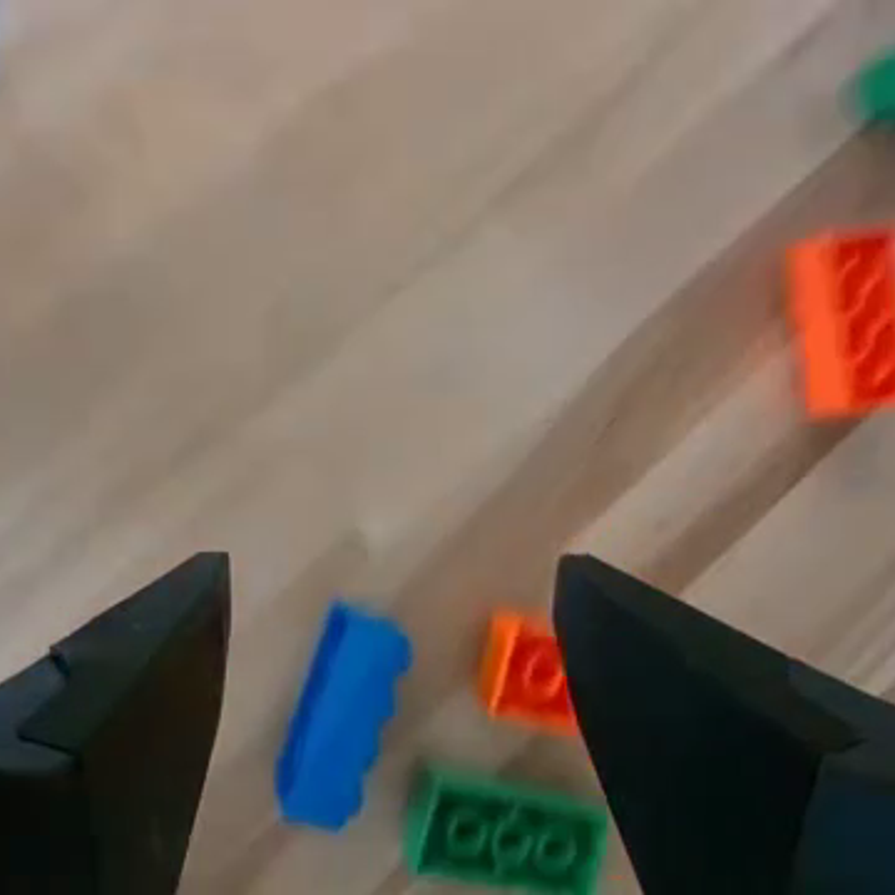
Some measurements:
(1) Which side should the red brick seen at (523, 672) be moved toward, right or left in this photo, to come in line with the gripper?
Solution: Left.
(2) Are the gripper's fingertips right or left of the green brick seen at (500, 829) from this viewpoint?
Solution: Left.
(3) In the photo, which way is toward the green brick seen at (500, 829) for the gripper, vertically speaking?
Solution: Down.
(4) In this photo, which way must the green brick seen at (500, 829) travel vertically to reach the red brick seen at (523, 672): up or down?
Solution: Up.
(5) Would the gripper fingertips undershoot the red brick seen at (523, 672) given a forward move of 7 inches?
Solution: No.
